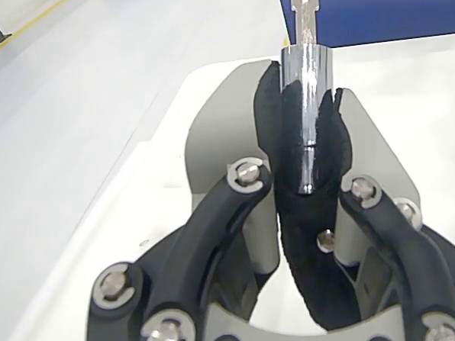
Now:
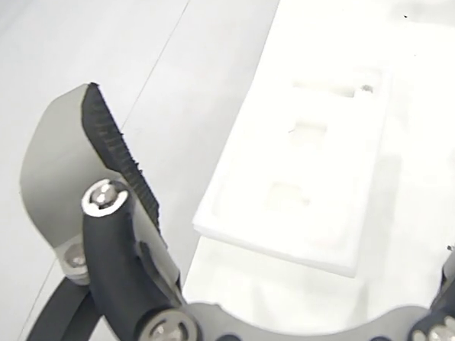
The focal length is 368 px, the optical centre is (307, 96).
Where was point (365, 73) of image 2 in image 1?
hidden
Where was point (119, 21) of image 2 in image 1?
[59, 162]
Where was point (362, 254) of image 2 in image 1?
out of view
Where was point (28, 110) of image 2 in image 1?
out of view
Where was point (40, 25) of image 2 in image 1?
out of view
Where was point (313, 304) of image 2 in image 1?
out of view
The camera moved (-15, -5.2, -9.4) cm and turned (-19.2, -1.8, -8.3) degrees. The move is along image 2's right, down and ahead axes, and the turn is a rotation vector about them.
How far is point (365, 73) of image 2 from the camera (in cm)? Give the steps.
Same point in image 1: hidden, so can't triangulate
Estimated depth ≈ 54.9 cm
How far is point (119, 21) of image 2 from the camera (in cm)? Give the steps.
Same point in image 1: (59, 162)
Lens distortion: too large to triangulate
Estimated depth ≈ 164.6 cm
